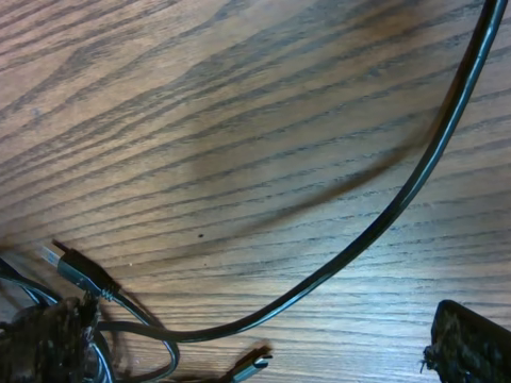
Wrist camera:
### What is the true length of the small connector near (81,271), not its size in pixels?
~0.049 m

